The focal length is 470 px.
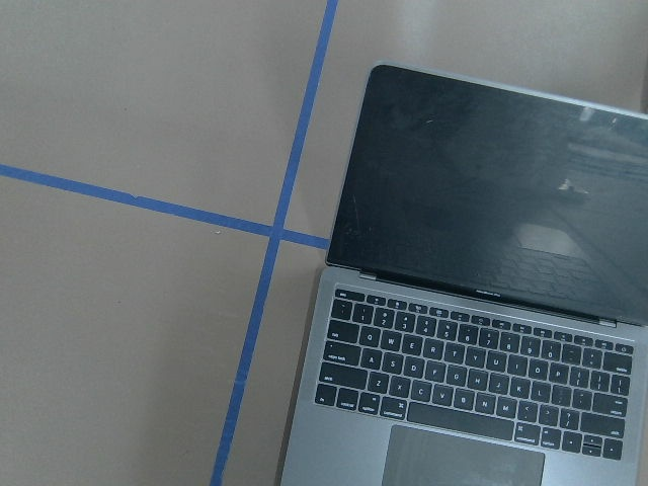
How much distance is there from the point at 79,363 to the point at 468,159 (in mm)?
365

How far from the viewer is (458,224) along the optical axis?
1.179 ft

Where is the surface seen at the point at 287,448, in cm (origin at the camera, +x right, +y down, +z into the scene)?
(-3.2, 17.7, 40.9)

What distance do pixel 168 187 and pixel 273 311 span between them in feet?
0.492

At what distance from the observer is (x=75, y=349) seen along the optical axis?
1.362ft

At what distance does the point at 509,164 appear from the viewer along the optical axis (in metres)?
0.304

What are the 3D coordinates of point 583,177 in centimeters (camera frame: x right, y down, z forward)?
(16.8, -4.4, 30.4)

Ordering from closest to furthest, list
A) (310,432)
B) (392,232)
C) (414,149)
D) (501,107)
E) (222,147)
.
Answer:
(501,107) < (414,149) < (392,232) < (310,432) < (222,147)

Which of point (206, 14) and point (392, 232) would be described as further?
point (206, 14)

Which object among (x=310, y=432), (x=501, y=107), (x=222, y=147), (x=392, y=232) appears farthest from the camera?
(x=222, y=147)

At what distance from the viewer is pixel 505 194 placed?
1.072 feet

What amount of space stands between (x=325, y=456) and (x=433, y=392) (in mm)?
110

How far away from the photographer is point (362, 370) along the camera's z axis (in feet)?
1.368

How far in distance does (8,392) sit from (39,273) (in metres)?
0.106

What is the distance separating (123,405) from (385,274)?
10.20 inches

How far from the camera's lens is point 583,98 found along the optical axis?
460 mm

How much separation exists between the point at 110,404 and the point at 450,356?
30.2 cm

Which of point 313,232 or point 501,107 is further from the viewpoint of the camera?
point 313,232

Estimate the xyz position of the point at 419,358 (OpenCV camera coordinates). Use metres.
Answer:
(0.085, 0.102, 0.419)

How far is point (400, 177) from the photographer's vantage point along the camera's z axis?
0.329 meters

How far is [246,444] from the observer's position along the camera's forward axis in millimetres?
412

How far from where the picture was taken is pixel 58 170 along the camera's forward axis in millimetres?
432

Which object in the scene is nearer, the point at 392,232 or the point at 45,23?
the point at 392,232
